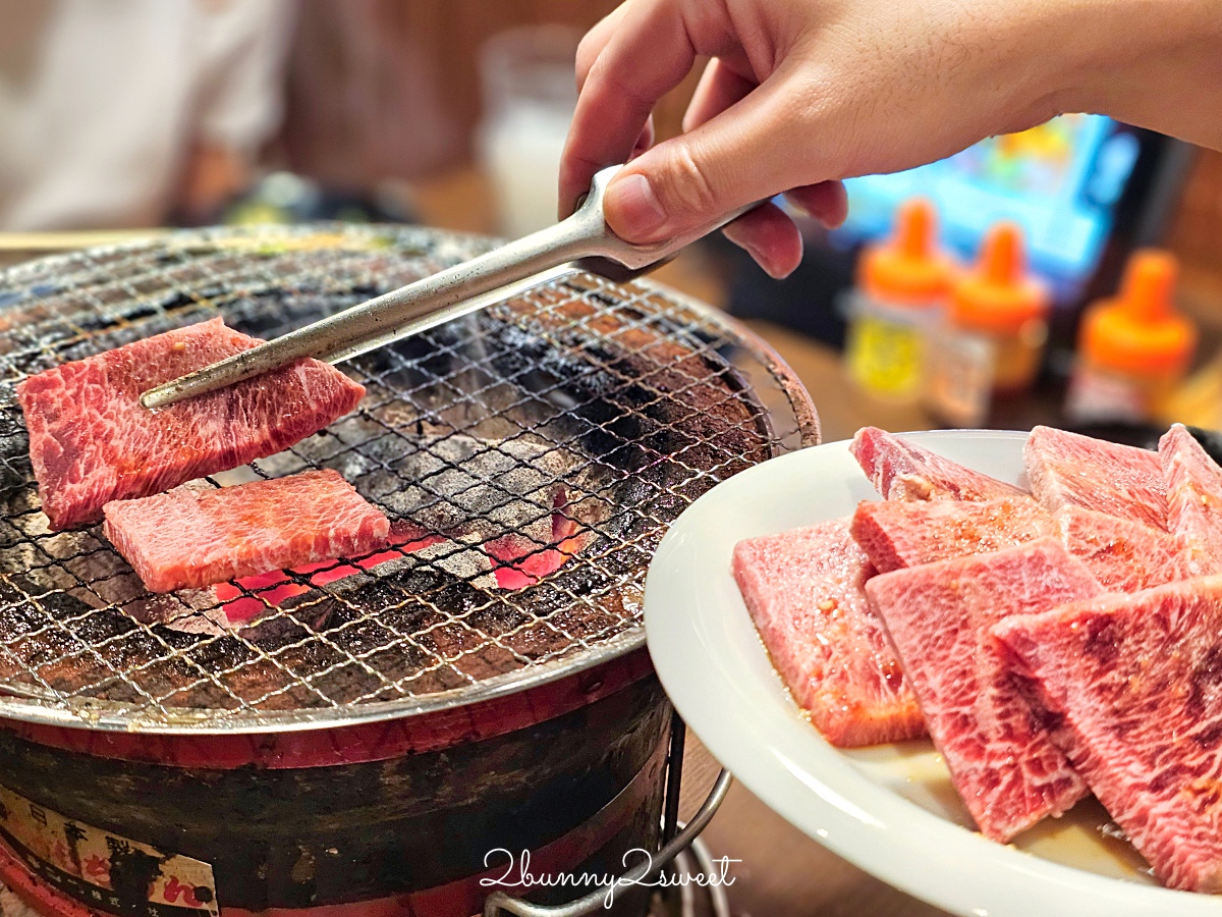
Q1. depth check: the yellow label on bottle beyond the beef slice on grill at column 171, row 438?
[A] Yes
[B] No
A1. [A]

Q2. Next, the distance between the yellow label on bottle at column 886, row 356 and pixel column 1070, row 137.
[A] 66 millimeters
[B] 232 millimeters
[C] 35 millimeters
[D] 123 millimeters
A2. [D]

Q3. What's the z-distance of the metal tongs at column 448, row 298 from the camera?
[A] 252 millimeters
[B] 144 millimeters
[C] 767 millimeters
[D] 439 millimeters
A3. [D]

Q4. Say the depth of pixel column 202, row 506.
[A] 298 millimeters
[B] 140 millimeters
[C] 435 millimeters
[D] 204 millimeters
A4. [C]

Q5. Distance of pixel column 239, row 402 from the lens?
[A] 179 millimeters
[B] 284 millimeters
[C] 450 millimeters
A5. [C]

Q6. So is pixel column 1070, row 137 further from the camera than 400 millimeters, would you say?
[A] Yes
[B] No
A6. [A]

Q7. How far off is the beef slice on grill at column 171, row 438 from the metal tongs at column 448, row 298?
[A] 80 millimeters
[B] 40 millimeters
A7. [A]

